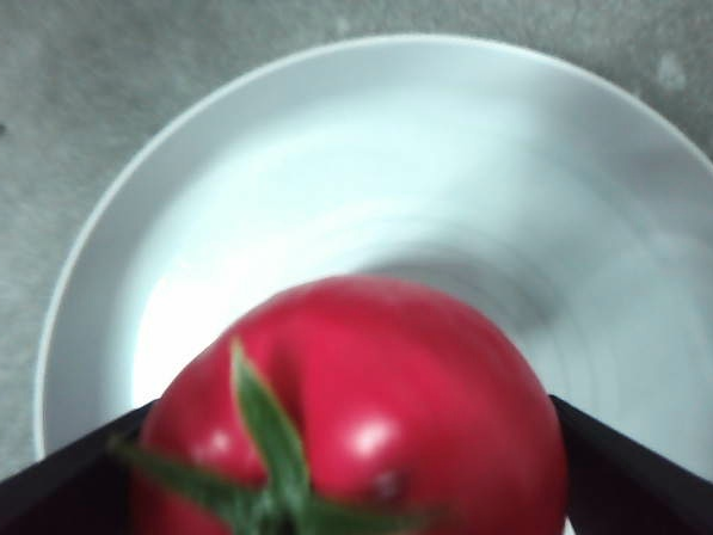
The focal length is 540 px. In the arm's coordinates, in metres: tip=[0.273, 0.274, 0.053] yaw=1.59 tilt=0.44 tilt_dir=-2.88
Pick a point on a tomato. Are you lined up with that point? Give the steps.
Tomato: at (419, 412)
Spot straight below the gripper: (357, 414)
Gap right in the picture ≈ 0.013 m
Gap up in the picture ≈ 0.010 m
Picture right, in the arm's axes = (cos(yaw), sin(yaw)) = (cos(1.59), sin(1.59)) = (-0.019, 1.000)
Picture up, in the arm's axes = (-sin(yaw), cos(yaw)) = (-1.000, -0.019)
Move = gap right × picture right + gap up × picture up = 0.013 × (-0.019, 1.000) + 0.010 × (-1.000, -0.019) = (-0.010, 0.013) m
New position = tip + move = (0.273, 0.274) + (-0.010, 0.013) = (0.263, 0.287) m
Length of the move = √((-0.010)² + 0.013²) = 0.016 m
Lined up (within 0.02 m)? 0.016 < 0.02, so yes
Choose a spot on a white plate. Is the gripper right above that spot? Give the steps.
White plate: at (480, 170)
Spot straight below the gripper: (357, 414)
Gap right in the picture ≈ 0.030 m
Gap up in the picture ≈ 0.061 m
Picture right, in the arm's axes = (cos(yaw), sin(yaw)) = (cos(1.59), sin(1.59)) = (-0.019, 1.000)
Picture up, in the arm's axes = (-sin(yaw), cos(yaw)) = (-1.000, -0.019)
Move = gap right × picture right + gap up × picture up = 0.030 × (-0.019, 1.000) + 0.061 × (-1.000, -0.019) = (-0.062, 0.029) m
New position = tip + move = (0.273, 0.274) + (-0.062, 0.029) = (0.211, 0.303) m
Length of the move = √((-0.062)² + 0.029²) = 0.068 m
Lined up (within 0.02 m)? 0.068 ≥ 0.02, so no
